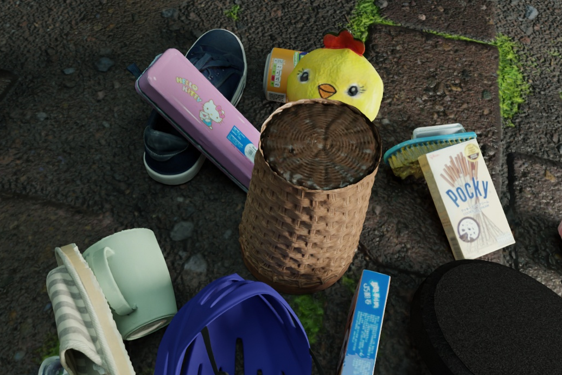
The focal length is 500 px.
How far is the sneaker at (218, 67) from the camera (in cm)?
71.1
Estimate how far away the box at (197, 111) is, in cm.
64.6
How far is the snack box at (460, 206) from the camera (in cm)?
66.0
